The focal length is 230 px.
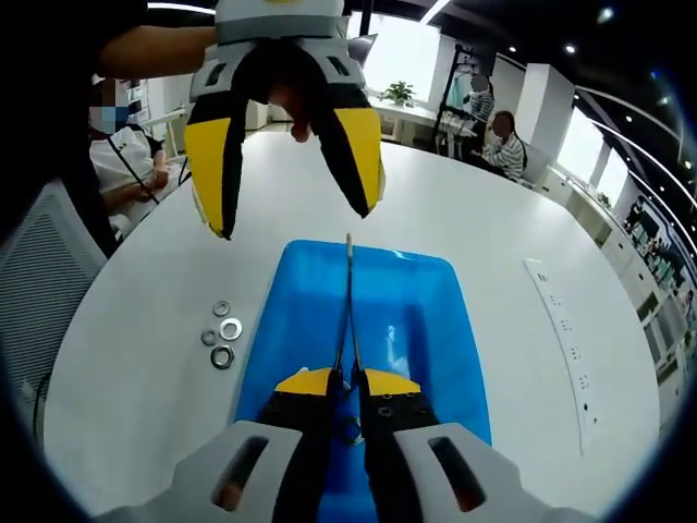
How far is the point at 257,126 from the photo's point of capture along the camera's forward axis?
3.212 metres

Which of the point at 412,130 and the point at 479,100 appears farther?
the point at 412,130

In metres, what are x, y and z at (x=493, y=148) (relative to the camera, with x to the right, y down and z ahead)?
(1.234, -1.010, 1.500)

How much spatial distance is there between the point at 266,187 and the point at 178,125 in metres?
3.553

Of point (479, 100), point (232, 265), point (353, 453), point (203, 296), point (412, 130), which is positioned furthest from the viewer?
point (412, 130)

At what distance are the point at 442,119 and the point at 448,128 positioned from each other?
0.092 metres

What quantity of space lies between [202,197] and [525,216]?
0.571m

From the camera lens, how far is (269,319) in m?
0.121

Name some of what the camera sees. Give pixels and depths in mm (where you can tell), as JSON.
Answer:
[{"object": "white power strip", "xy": [561, 339]}, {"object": "thin metal tweezers", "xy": [349, 289]}, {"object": "blue container", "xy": [419, 316], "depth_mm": 180}]

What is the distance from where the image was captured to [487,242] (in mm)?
291

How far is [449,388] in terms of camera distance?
0.395 ft

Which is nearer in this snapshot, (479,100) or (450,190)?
(450,190)

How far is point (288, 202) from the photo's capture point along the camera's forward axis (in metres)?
0.292

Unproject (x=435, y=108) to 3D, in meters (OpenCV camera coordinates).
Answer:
(1.413, -2.620, 2.967)

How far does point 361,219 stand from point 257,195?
0.497 ft

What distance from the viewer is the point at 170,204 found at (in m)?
0.266

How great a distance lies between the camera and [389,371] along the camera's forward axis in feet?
0.487

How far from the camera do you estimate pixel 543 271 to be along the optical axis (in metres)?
0.264
